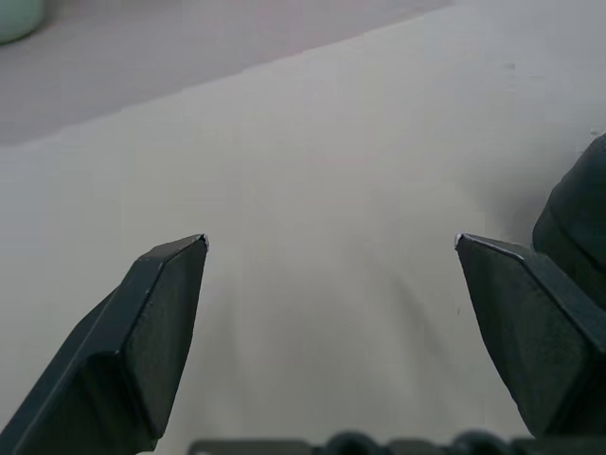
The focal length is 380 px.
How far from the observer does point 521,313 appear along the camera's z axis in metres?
0.074

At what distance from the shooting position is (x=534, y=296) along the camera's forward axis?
0.070m

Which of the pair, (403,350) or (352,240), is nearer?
(403,350)

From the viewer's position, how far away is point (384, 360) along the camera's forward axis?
5.56 inches

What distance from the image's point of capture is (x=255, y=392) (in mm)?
128

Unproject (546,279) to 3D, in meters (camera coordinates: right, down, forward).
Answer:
(0.046, 0.009, 0.070)

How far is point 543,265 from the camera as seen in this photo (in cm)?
7.3

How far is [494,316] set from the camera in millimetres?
85

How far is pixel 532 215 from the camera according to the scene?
17.3 centimetres

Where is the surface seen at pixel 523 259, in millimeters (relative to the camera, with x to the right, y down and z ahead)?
(44, 6, 75)

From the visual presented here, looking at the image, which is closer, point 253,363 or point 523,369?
point 523,369

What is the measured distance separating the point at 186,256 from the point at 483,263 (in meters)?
0.071

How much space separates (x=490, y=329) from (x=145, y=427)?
76mm

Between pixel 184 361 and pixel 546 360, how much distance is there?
2.90 inches

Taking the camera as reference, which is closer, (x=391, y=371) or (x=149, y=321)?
(x=149, y=321)

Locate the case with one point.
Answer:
[578,218]

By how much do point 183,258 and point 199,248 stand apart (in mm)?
14

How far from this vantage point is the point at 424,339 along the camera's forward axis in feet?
0.474
